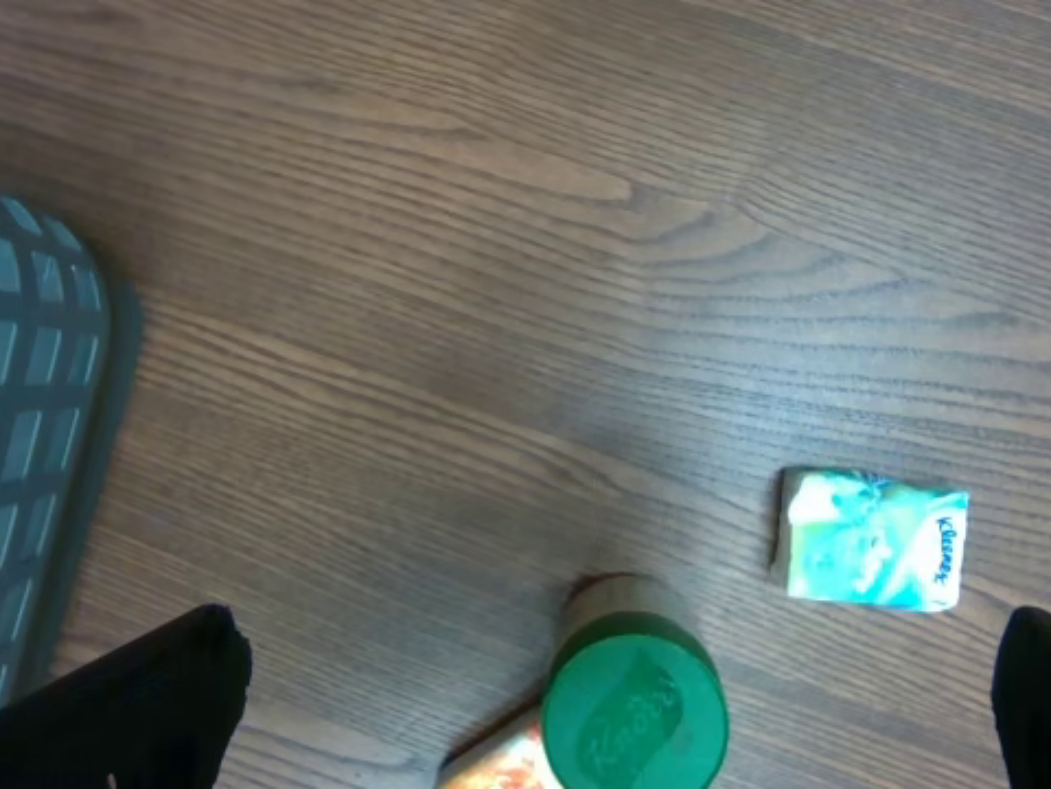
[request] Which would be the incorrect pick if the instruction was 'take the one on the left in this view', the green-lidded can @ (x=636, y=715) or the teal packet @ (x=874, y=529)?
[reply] The teal packet
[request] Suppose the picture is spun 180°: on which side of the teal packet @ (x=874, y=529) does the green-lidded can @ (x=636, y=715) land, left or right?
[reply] Right
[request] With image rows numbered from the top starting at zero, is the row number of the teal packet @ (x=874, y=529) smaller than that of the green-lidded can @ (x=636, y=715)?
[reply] Yes
